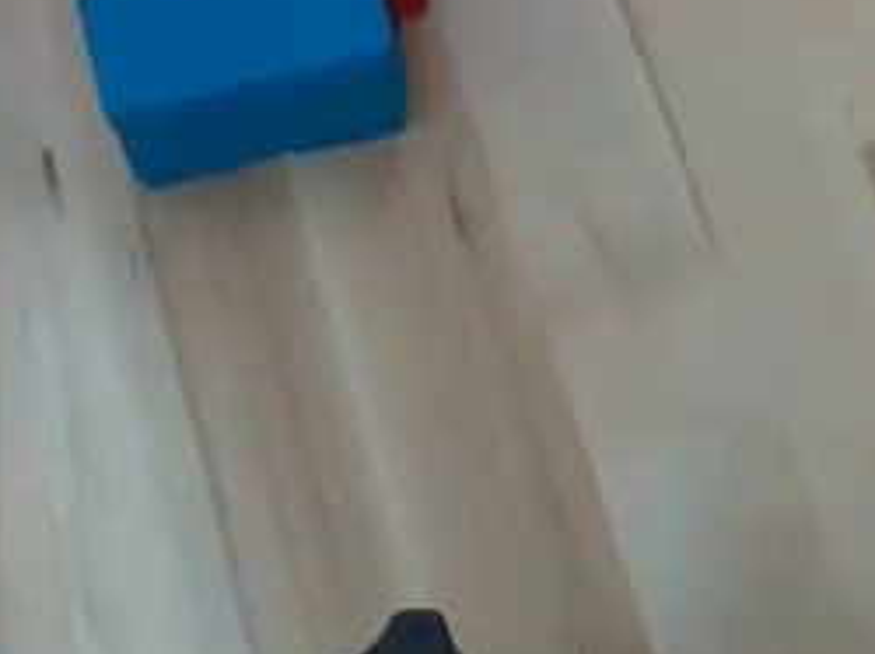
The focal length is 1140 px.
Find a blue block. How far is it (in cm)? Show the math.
Position in the image: (243, 54)
Edge pixels: (99, 96), (393, 30)
Size in pixels = sqrt((393 - 99)^2 + (96 - 30)^2) = 301 px
Real size: about 6.0 cm
Depth = focal length * real size / size in pixels = 1140 * 6.0 / 301 = 22.7 cm
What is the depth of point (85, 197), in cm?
24.7
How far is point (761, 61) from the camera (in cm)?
27.6
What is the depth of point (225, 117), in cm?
23.4
